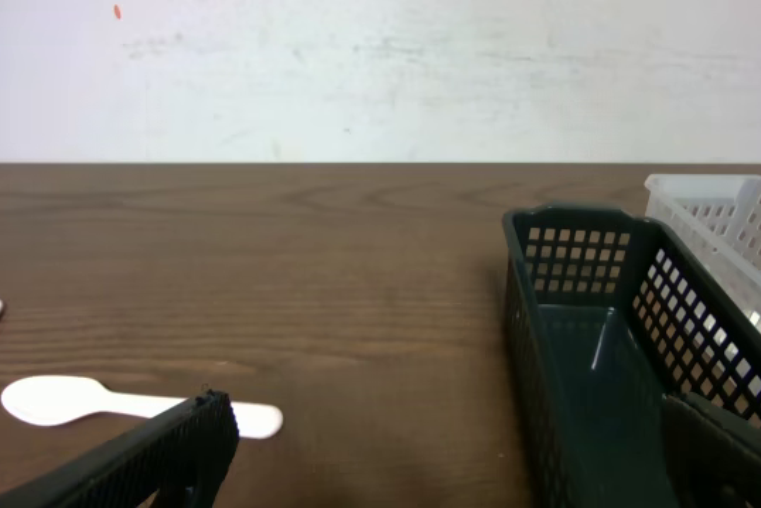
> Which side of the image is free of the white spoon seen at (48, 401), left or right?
Right
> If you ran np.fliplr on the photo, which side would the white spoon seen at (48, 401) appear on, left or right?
Right
